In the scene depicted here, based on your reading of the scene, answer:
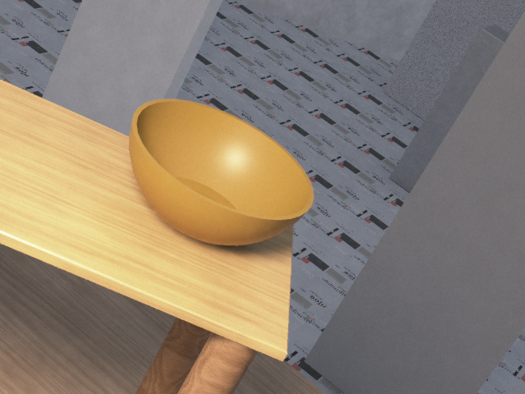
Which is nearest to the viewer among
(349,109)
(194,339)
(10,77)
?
(194,339)

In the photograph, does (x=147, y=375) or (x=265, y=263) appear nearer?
(x=265, y=263)

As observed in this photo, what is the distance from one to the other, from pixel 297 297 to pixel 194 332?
168.6 centimetres

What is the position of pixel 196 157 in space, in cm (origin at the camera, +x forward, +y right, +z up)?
(71.7, -4.3, 2.6)

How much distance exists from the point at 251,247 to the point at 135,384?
29.3cm

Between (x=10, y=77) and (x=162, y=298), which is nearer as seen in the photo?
(x=162, y=298)

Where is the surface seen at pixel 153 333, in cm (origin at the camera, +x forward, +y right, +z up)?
(100.0, -9.9, -12.4)

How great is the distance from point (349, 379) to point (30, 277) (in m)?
1.319

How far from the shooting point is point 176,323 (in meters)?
0.779

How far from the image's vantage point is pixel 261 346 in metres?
0.612

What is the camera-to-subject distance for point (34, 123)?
691 millimetres

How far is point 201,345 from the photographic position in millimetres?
780

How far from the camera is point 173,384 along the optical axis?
2.608 feet

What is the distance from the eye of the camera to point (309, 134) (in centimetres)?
320.5

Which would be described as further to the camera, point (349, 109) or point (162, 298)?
point (349, 109)

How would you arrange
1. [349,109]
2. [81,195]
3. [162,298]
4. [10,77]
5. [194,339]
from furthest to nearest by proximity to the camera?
[349,109], [10,77], [194,339], [81,195], [162,298]

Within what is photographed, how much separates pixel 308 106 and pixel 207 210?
277.1 cm

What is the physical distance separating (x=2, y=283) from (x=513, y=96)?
1.192 meters

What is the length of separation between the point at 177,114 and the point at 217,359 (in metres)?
0.169

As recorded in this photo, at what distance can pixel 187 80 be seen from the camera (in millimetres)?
3128

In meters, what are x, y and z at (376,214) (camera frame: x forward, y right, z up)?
(2.969, 0.306, -0.048)

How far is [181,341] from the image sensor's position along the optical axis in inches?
30.57

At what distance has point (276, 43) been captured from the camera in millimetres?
3694
